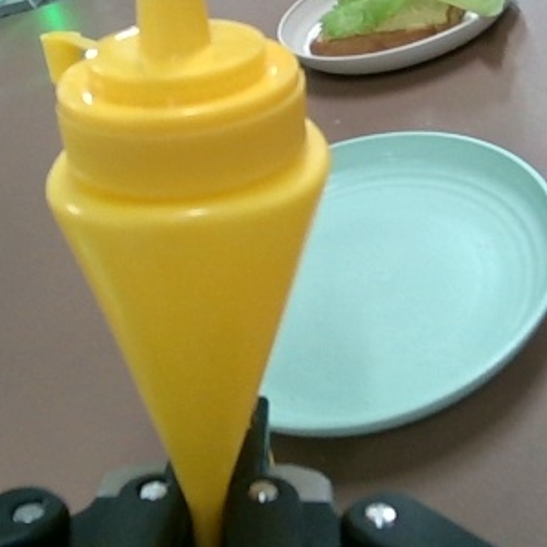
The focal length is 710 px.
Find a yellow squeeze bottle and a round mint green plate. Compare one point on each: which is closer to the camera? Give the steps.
Yellow squeeze bottle: pixel (189, 169), depth ≈ 9.9 cm
Round mint green plate: pixel (434, 256), depth ≈ 35.3 cm
Compare the depths: 9.9 < 35.3
Closer: yellow squeeze bottle
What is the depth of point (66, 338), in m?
0.405
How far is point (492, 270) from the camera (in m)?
0.331
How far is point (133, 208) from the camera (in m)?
0.100
